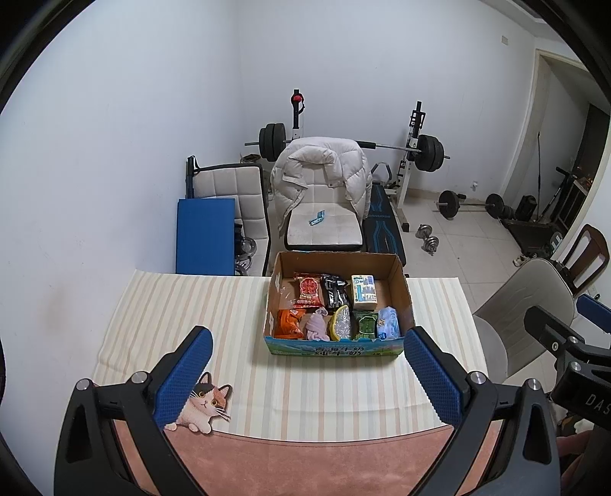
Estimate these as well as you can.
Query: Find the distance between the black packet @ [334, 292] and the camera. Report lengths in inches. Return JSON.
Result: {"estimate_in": 24.7}
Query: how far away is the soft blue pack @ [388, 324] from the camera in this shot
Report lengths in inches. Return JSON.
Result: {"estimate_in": 20.6}
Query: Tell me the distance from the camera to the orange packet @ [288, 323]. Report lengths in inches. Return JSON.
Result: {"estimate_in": 21.0}
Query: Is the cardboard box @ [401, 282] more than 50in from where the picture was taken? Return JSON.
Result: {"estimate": false}
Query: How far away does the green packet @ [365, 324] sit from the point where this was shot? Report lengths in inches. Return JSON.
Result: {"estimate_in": 20.9}
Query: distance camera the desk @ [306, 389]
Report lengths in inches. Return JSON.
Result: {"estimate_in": 18.6}
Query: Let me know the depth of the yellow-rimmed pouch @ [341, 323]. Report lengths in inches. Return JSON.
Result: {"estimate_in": 21.8}
